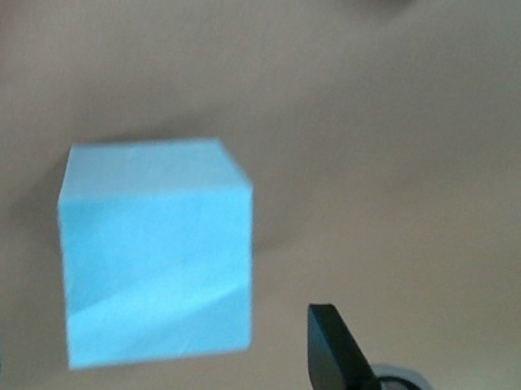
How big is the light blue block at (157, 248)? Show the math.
Actual span ≈ 7.8 cm
Endpoints: (152, 143), (163, 358)
Span in the image = √((163 - 152)² + (358 - 143)²) = 215 px
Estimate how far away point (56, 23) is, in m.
0.201
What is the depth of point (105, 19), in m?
0.203
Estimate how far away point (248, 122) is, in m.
0.221
